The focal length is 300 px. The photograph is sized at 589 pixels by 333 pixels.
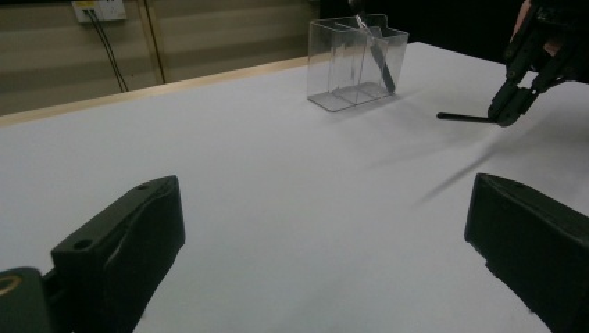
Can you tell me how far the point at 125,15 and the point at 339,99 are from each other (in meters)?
1.229

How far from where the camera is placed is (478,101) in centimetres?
43.4

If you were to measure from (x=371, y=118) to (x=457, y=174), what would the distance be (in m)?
0.127

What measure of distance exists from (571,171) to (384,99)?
0.733 feet

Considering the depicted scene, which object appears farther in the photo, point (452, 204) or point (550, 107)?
point (550, 107)

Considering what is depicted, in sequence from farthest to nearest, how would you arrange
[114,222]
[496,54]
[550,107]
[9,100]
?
1. [9,100]
2. [496,54]
3. [550,107]
4. [114,222]

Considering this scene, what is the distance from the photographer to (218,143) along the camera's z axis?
1.061ft

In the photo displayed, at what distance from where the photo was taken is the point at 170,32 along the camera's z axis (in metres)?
1.351

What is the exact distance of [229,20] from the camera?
4.885ft

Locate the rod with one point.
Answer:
(464, 117)

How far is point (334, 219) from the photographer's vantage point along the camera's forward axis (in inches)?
9.32

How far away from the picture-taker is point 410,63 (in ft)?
1.860

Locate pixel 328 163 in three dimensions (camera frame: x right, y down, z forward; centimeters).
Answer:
(3.3, -0.4, 29.9)

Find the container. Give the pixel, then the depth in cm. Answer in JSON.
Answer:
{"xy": [357, 63], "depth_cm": 36.8}

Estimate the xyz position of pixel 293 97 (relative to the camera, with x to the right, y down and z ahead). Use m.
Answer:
(-0.002, -0.098, 0.425)

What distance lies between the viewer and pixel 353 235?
0.225 m

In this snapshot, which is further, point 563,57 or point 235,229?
point 563,57

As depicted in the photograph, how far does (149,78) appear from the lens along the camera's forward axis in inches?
54.69

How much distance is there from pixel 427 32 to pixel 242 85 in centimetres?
82.2
